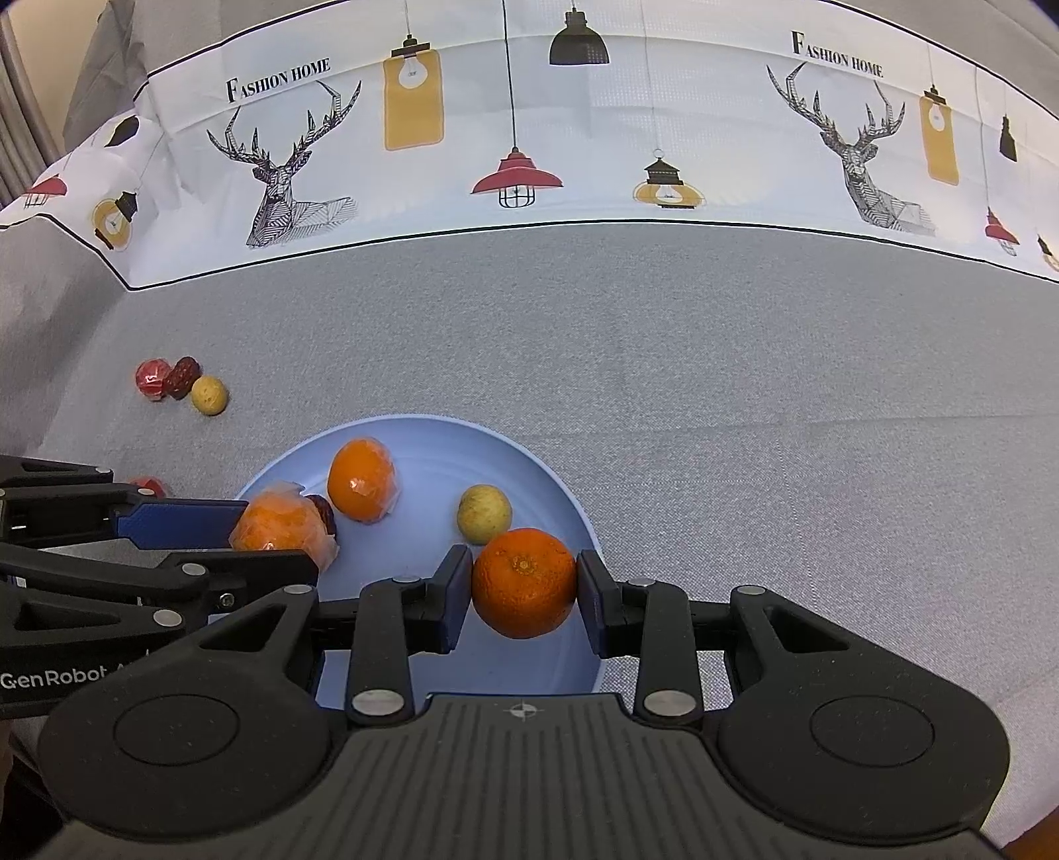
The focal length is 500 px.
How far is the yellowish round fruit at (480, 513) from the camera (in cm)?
22.8
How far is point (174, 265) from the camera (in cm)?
40.8
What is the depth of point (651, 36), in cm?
35.1
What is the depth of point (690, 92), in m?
0.378
